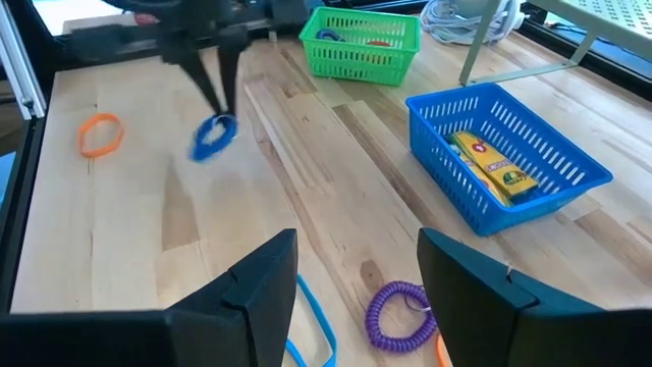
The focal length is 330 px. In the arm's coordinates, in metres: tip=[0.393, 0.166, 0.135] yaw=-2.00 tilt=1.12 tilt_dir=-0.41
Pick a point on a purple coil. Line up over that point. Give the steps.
Purple coil: pixel (392, 345)
Going straight down, the gripper lands at: (357, 364)
Offset right in the image ≈ 0.025 m
Offset up in the image ≈ 0.010 m
Image right, in the arm's axes = (cos(yaw), sin(yaw)) = (cos(-2.00), sin(-2.00)) = (-0.416, -0.909)
Image up, in the arm's axes = (-sin(yaw), cos(yaw)) = (0.909, -0.416)
Move = offset right * image right + offset up * image up = 0.025 * (-0.416, -0.909) + 0.010 * (0.909, -0.416) = (-0.001, -0.027) m
New position = tip + move = (0.393, 0.166) + (-0.001, -0.027) = (0.392, 0.139) m
Distance to move = sqrt((-0.001)^2 + (-0.027)^2) = 0.027 m
Already lined up (within 0.02 m)? 0.027 >= 0.02, so no
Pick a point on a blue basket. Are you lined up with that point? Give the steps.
Blue basket: pixel (476, 108)
Going straight down, the gripper lands at: (357, 364)
Offset right in the image ≈ 0.143 m
Offset up in the image ≈ 0.249 m
Image right, in the arm's axes = (cos(yaw), sin(yaw)) = (cos(-2.00), sin(-2.00)) = (-0.416, -0.909)
Image up, in the arm's axes = (-sin(yaw), cos(yaw)) = (0.909, -0.416)
Move = offset right * image right + offset up * image up = 0.143 * (-0.416, -0.909) + 0.249 * (0.909, -0.416) = (0.167, -0.234) m
New position = tip + move = (0.393, 0.166) + (0.167, -0.234) = (0.560, -0.068) m
Distance to move = sqrt(0.167^2 + (-0.234)^2) = 0.287 m
Lined up (within 0.02 m)? 0.287 >= 0.02, so no
